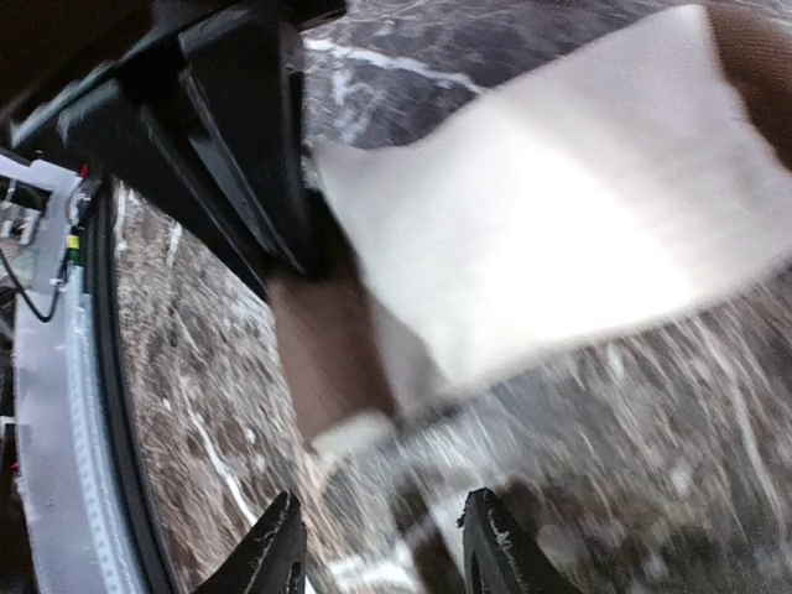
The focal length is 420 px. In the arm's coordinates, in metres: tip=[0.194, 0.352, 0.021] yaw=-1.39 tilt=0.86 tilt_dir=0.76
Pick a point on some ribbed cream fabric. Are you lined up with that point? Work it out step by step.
Ribbed cream fabric: at (606, 194)
Where the gripper would land if lowered straight down: (416, 500)
Gap right in the picture ≈ 0.056 m
Gap up in the picture ≈ 0.075 m
Picture right, in the arm's axes = (cos(yaw), sin(yaw)) = (cos(-1.39), sin(-1.39)) = (0.180, -0.984)
Picture up, in the arm's axes = (-sin(yaw), cos(yaw)) = (0.984, 0.180)
Move = gap right * picture right + gap up * picture up = 0.056 * (0.180, -0.984) + 0.075 * (0.984, 0.180) = (0.084, -0.042) m
Target = tip + move = (0.194, 0.352) + (0.084, -0.042) = (0.278, 0.310) m
Distance to move = sqrt(0.084^2 + (-0.042)^2) = 0.094 m
Lined up (within 0.02 m)? 0.094 >= 0.02, so no
